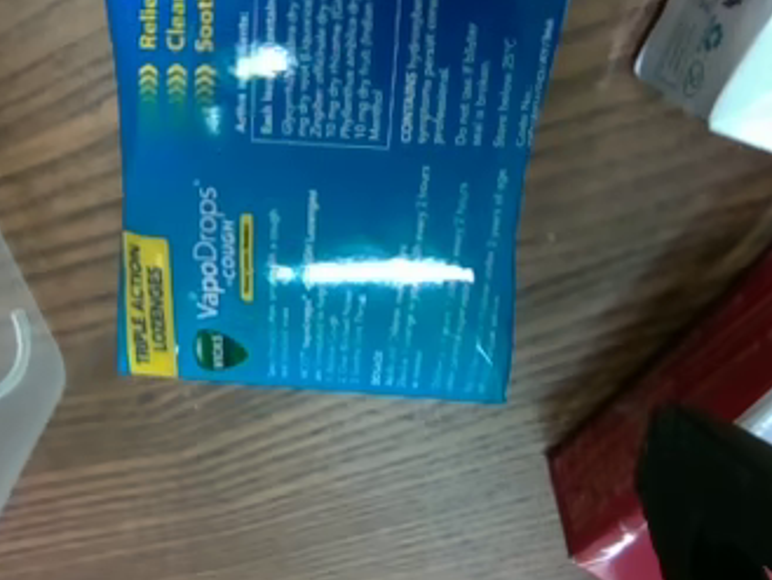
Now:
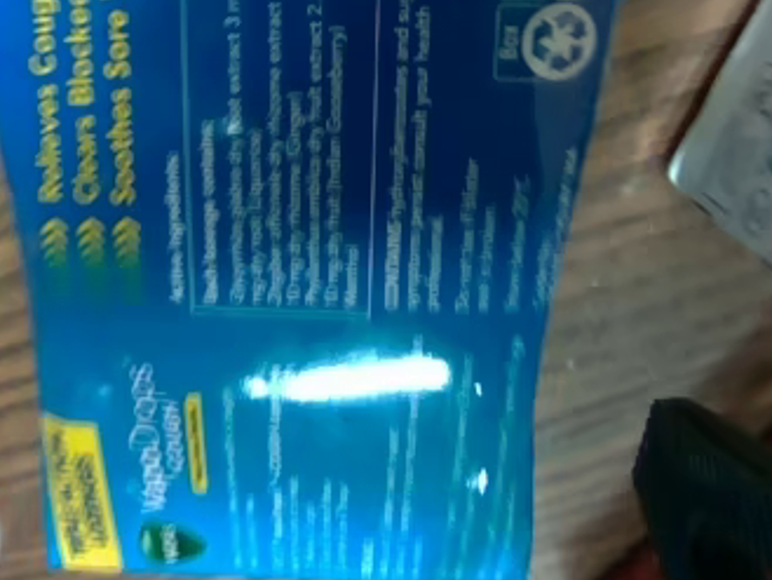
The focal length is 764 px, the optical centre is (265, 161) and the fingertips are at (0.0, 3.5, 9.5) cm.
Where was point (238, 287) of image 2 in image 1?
[288, 122]
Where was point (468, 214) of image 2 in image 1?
[468, 67]
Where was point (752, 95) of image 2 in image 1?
out of view
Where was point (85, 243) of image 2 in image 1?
[172, 82]
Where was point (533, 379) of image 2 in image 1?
[516, 209]
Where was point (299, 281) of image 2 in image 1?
[336, 118]
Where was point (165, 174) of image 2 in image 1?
[237, 30]
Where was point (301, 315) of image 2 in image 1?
[336, 146]
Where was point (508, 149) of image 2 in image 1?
[500, 16]
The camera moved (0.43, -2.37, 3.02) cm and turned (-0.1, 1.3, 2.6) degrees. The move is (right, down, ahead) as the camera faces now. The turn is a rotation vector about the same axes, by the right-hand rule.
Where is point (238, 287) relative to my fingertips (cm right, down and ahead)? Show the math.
Match in image 1: (288, 122)
Lens distortion: small
Without the rotation = (288, 122) rotated by (0.1, -1.3, -2.6) degrees = (269, 120)
Disparity in y = 120 - 287 = -167 px
Pixels from centre = 120 - 161 = -41 px
Depth = (focal length * move down - pixels from centre * move ahead) / disparity = (764 * (-2.37) - (-41) * 3.02) / (-167) = (-1810.68 - (-123.82)) / (-167) = -1686.86 / (-167) = 10.1 cm
Right of the camera = (x - centre x) * depth / focal length = (238 - 265) * 10.1 / 764 = -0.4 cm
Down from the camera = (y - centre y) * depth / focal length = (287 - 161) * 10.1 / 764 = 1.7 cm
Offset = (right, down, depth) - fingertips = (-0.4, 1.7, 10.1) - (0.0, 3.5, 9.5) = (-0.4, -1.8, 0.6) cm
Between the fingers? maybe
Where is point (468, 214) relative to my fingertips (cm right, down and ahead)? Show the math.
Match in image 1: (468, 67)
Lens distortion: small
Without the rotation = (468, 67) rotated by (0.1, -1.3, -2.6) degrees = (445, 58)
Disparity in y = 58 - 214 = -156 px
Pixels from centre = 58 - 161 = -103 px
Depth = (focal length * move down - pixels from centre * move ahead) / disparity = (764 * (-2.37) - (-103) * 3.02) / (-156) = (-1810.68 - (-311.06)) / (-156) = -1499.62 / (-156) = 9.6 cm
Right of the camera = (x - centre x) * depth / focal length = (468 - 265) * 9.6 / 764 = 2.6 cm
Down from the camera = (y - centre y) * depth / focal length = (214 - 161) * 9.6 / 764 = 0.7 cm
Offset = (right, down, depth) - fingertips = (2.6, 0.7, 9.6) - (0.0, 3.5, 9.5) = (2.6, -2.8, 0.1) cm
Between the fingers? no
